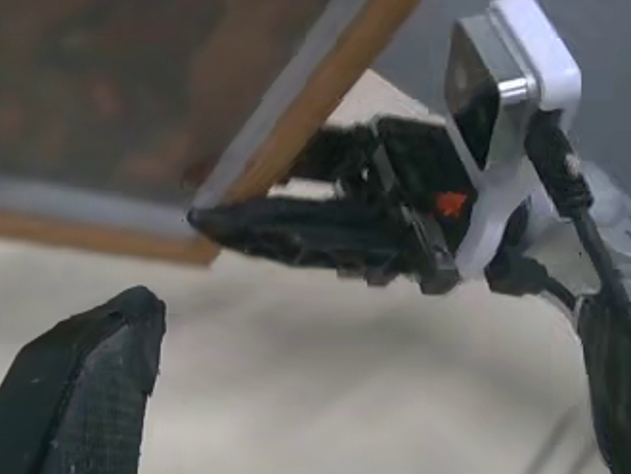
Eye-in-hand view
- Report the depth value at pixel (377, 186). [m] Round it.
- Its depth is about 0.31 m.
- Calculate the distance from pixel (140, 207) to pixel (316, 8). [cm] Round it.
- Somewhere around 10 cm.
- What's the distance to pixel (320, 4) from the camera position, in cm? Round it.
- Approximately 23 cm.
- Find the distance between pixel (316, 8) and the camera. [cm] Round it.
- Estimated at 23 cm.
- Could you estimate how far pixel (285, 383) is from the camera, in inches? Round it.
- 13 in.
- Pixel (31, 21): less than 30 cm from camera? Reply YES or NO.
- YES
